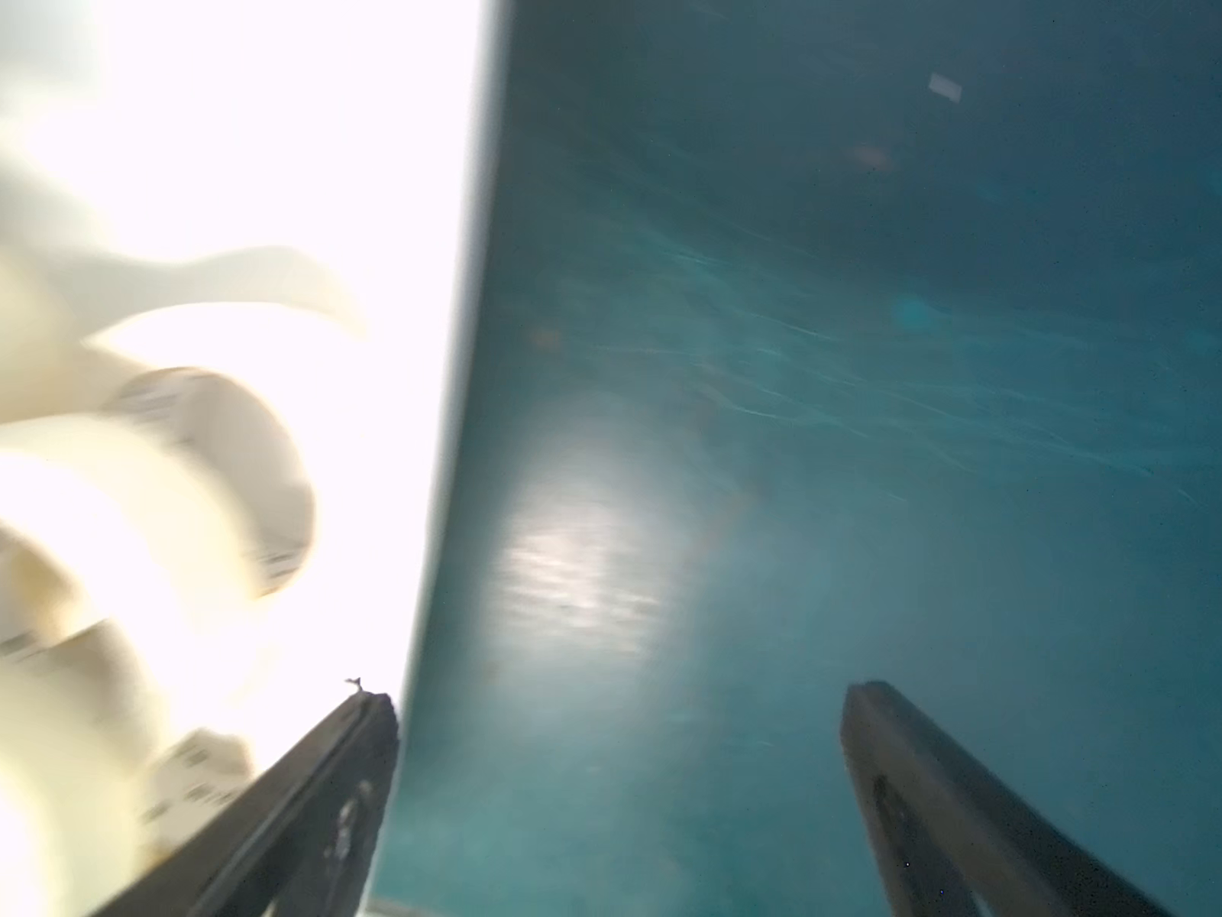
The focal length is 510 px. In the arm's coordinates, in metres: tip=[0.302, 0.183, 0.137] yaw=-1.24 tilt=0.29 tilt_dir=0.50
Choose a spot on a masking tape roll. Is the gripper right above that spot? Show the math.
Masking tape roll: at (57, 526)
Where the gripper would land: (624, 518)
Error right in the picture ≈ -0.151 m
Error up in the picture ≈ 0.021 m
Picture right, in the arm's axes = (cos(yaw), sin(yaw)) = (cos(-1.24), sin(-1.24)) = (0.325, -0.946)
Picture up, in the arm's axes = (-sin(yaw), cos(yaw)) = (0.946, 0.325)
Move = error right · picture right + error up · picture up = -0.151 · (0.325, -0.946) + 0.021 · (0.946, 0.325) = (-0.029, 0.150) m
Goal = tip + move = (0.302, 0.183) + (-0.029, 0.150) = (0.273, 0.333) m
Distance to move = √((-0.029)² + 0.150²) = 0.153 m
Lined up (within 0.02 m)? 0.153 ≥ 0.02, so no
